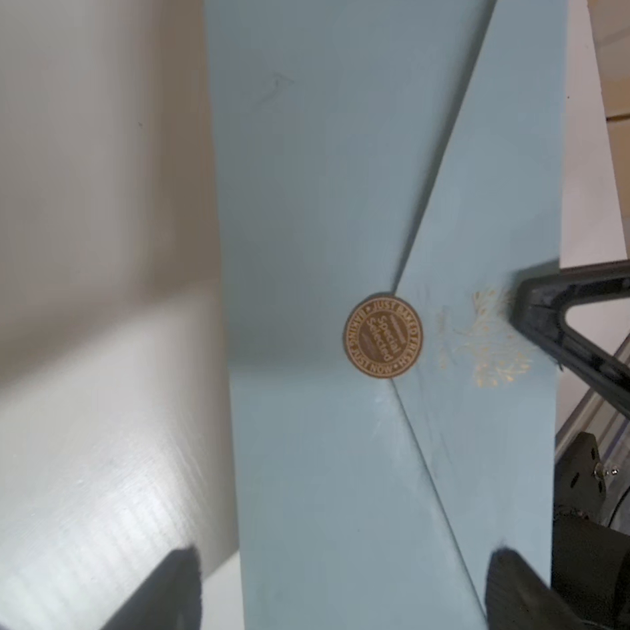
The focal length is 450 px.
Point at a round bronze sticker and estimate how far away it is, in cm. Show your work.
Location: (381, 336)
Endpoints: (364, 374), (401, 299)
Size in the image = √((401 - 364)² + (374 - 299)²) = 84 px
Physical size ≈ 2.6 cm
Depth = focal length · physical size / size in the image = 450 · 2.6 / 84 = 13.9 cm
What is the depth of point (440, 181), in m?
0.140
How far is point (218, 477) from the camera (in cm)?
18.5
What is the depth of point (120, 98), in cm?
15.6
